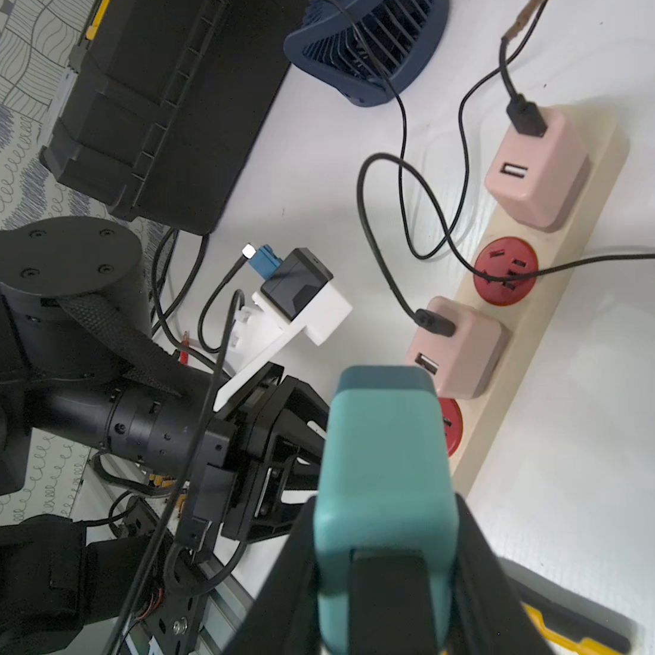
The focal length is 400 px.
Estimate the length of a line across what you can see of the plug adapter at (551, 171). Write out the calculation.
True size ≈ 5.2 cm
Endpoints: (499, 147), (583, 186)
Apparent size = √((583 - 499)² + (186 - 147)²) = 93 px
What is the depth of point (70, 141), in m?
0.41
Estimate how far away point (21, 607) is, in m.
0.32
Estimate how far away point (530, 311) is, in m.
0.23
